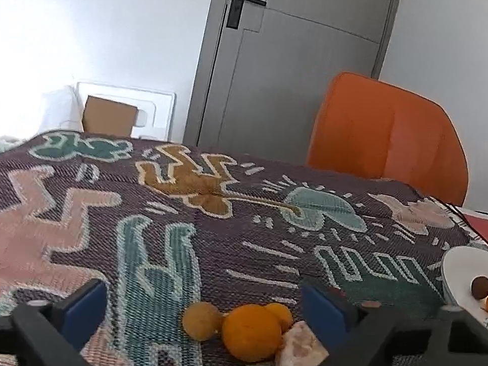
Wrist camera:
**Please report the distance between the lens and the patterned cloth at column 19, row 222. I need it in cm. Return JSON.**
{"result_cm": 30.5}

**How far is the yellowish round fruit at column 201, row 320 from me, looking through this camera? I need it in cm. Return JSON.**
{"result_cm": 23.1}

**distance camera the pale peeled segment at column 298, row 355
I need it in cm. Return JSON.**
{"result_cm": 21.9}

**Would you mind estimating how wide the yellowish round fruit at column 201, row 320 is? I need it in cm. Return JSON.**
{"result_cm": 2.6}

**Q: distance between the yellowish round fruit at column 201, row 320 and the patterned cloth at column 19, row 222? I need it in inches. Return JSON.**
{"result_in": 7.4}

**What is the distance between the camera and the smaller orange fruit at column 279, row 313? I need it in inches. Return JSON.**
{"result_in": 9.8}

